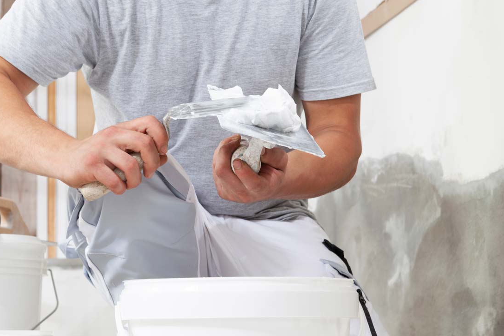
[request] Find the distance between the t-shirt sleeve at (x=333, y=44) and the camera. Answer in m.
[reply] 1.63
